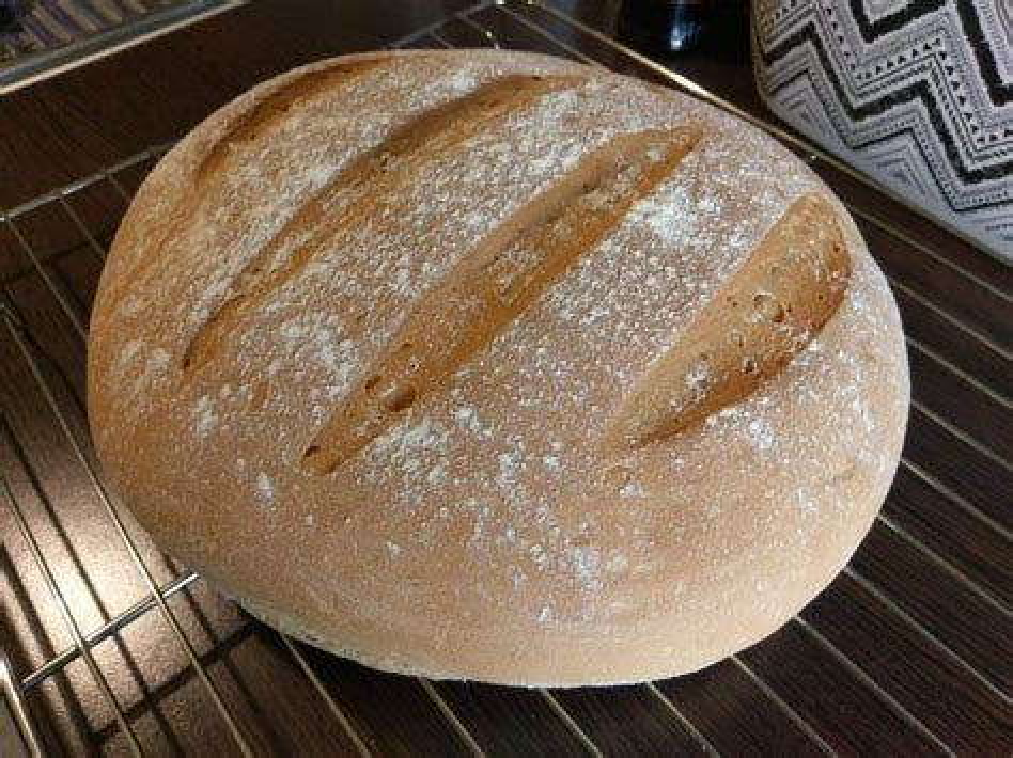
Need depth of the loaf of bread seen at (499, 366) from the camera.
43 centimetres.
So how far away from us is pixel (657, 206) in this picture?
46 centimetres.
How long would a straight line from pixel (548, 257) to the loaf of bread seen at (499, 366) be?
5 centimetres.
